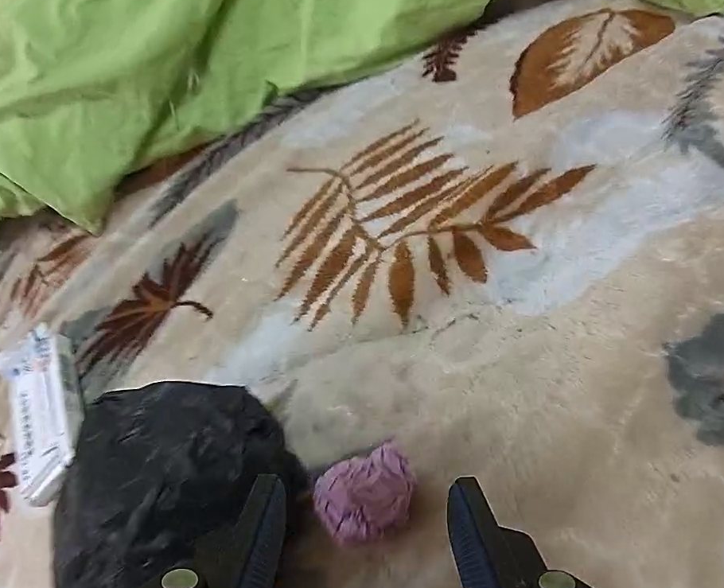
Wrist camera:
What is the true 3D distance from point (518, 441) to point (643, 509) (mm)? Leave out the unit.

44

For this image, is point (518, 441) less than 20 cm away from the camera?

yes

